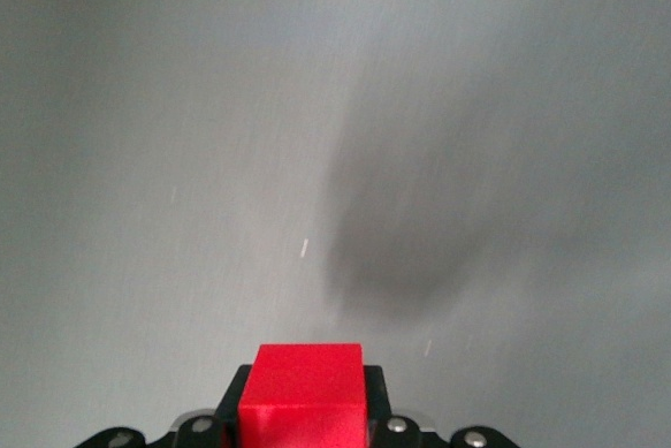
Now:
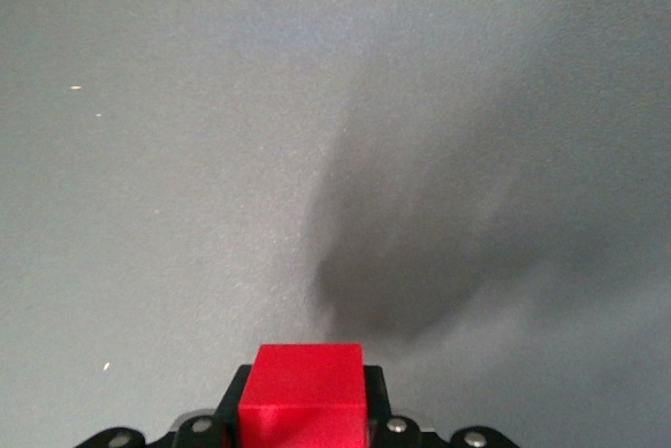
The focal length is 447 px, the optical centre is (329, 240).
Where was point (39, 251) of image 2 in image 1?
out of view
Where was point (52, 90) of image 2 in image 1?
hidden
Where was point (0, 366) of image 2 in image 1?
out of view
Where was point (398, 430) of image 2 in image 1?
on the gripper
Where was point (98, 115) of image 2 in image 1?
out of view
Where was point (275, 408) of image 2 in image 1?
moved
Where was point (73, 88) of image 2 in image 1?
hidden
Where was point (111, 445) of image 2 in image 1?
on the gripper
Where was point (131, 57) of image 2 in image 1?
hidden
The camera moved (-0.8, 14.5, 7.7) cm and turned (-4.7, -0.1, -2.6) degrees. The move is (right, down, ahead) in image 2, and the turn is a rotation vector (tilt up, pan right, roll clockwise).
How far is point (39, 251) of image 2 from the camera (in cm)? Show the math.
In image 1: out of view, so can't triangulate
Depth by eye ≈ 20.0 cm
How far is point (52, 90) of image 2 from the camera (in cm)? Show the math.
In image 1: hidden, so can't triangulate
Depth by eye ≈ 17.4 cm
